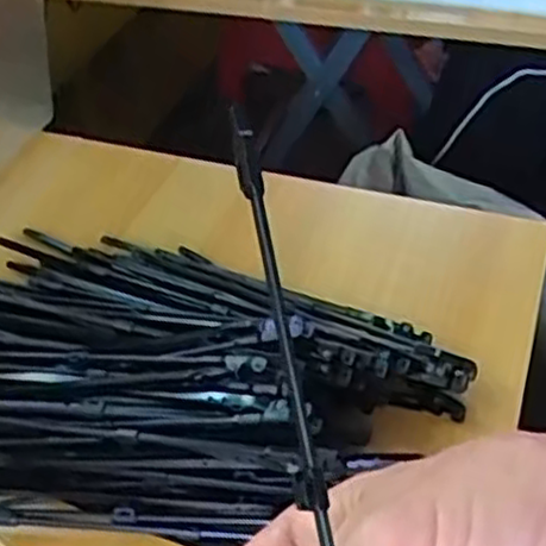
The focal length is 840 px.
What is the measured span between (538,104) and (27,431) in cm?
64.5

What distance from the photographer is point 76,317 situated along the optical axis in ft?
1.287

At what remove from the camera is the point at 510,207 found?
72.7cm

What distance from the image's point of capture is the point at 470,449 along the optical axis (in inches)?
8.83

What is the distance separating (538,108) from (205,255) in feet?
1.679

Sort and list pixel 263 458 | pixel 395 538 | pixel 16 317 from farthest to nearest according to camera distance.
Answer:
pixel 16 317 → pixel 263 458 → pixel 395 538

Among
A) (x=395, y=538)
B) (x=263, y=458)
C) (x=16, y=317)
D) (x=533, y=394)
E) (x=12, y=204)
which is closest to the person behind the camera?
(x=395, y=538)

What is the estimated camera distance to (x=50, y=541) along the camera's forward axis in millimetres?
338

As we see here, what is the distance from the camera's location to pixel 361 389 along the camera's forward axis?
36.5 cm

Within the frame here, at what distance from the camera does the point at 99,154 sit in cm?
52.8

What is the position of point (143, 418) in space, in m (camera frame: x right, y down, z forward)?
(-0.051, 0.057, 0.336)

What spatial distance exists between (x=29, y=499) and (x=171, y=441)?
66 millimetres

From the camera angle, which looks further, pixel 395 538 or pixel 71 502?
pixel 71 502

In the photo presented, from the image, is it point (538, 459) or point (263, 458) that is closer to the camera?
point (538, 459)

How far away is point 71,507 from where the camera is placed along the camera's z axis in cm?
34.0

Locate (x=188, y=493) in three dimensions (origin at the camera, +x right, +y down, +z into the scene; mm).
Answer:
(-33, 86, 337)

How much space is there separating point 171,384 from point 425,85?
3.140ft

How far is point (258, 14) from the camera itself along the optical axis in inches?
29.83

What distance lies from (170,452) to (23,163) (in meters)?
0.265

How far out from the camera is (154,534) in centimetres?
33.5

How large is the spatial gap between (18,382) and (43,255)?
0.113 m

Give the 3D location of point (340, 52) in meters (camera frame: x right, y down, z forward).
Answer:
(0.075, -0.244, 0.921)

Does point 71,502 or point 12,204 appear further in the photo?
point 12,204
